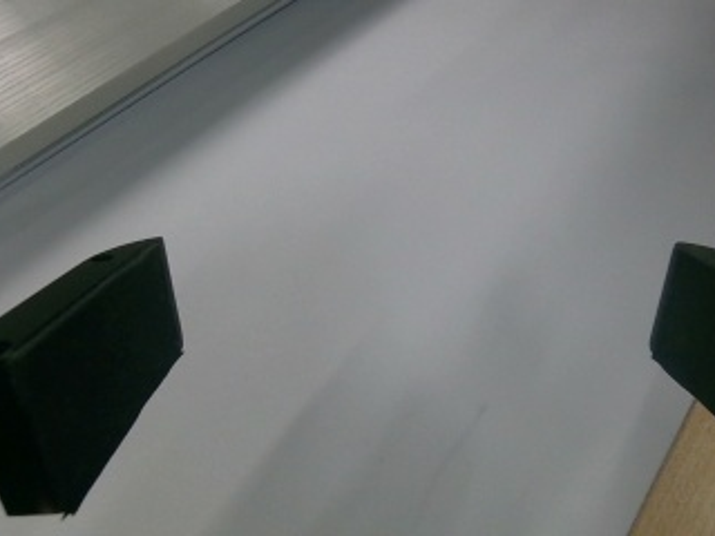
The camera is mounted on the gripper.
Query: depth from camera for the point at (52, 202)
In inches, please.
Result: 7.5 inches
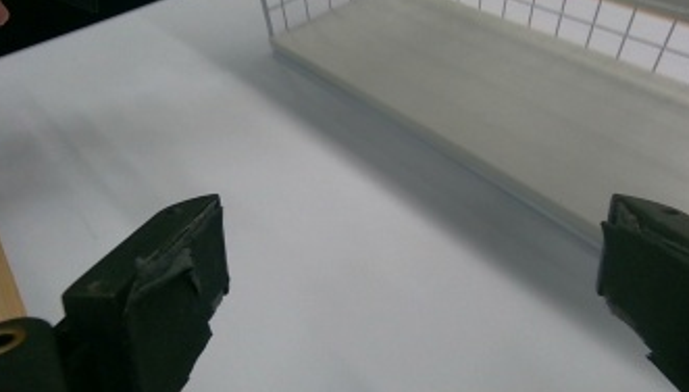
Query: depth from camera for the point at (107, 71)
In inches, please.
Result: 16.1 inches
